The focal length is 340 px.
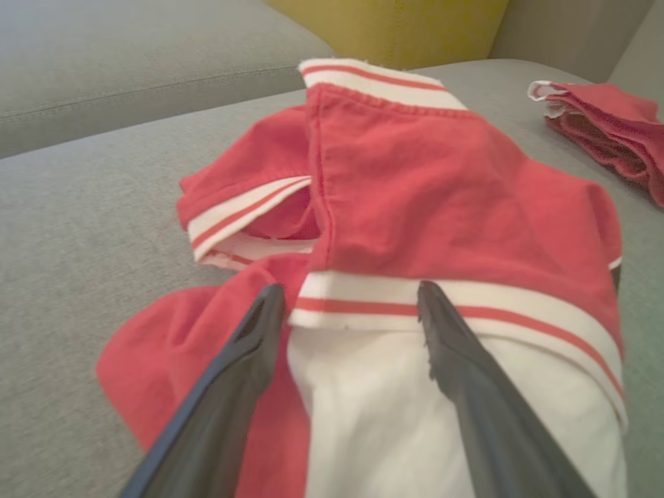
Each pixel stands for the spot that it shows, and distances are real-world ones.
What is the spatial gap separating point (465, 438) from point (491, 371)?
0.01 m

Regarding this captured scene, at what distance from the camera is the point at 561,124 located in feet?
0.99

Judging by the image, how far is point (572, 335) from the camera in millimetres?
91

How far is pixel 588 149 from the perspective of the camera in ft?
0.96

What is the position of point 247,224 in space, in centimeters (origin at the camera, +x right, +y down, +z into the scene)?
(-3.4, -1.0, 14.1)

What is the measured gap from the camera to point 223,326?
0.11 meters

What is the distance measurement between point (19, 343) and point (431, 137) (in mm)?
186

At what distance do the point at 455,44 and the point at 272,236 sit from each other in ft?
2.13

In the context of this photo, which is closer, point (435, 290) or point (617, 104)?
point (435, 290)

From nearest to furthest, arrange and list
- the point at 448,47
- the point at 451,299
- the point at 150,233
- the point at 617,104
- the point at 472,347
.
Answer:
the point at 472,347 → the point at 451,299 → the point at 150,233 → the point at 617,104 → the point at 448,47

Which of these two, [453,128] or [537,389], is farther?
[453,128]

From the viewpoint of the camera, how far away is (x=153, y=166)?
237 millimetres

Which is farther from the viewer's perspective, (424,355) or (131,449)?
(131,449)

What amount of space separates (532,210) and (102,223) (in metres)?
0.22

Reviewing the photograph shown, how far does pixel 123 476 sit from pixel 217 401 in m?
0.09

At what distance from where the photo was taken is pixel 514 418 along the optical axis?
0.193 feet

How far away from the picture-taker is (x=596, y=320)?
96 millimetres

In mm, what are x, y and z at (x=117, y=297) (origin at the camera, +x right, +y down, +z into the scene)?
(-101, 23, 162)

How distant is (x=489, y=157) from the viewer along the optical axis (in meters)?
0.12

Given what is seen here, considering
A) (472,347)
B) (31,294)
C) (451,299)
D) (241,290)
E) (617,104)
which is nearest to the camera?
(472,347)

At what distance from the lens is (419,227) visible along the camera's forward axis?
105mm

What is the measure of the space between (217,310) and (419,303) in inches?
2.63

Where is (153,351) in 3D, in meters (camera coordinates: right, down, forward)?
(-0.063, 0.037, 0.121)
